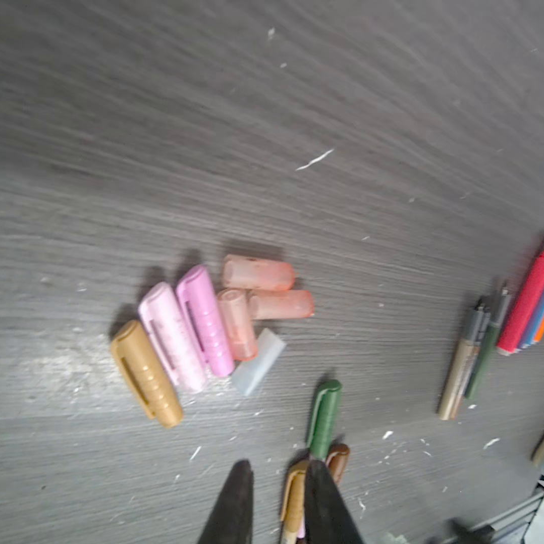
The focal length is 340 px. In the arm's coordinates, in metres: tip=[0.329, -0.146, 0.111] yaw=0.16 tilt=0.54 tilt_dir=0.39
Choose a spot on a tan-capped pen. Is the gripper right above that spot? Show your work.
Tan-capped pen: at (134, 356)
Going straight down, the gripper lands at: (183, 345)
Error right in the picture ≈ -0.021 m
Error up in the picture ≈ 0.000 m
Picture right, in the arm's axes = (cos(yaw), sin(yaw)) = (cos(0.16), sin(0.16)) = (0.987, 0.159)
Picture up, in the arm's axes = (-sin(yaw), cos(yaw)) = (-0.159, 0.987)
Move = error right × picture right + error up × picture up = -0.021 × (0.987, 0.159) + 0.000 × (-0.159, 0.987) = (-0.021, -0.003) m
Target = tip + move = (0.329, -0.146) + (-0.021, -0.003) = (0.308, -0.149) m
Distance to move = √((-0.021)² + (-0.003)²) = 0.021 m
Lined up (within 0.02 m)? 0.021 ≥ 0.02, so no
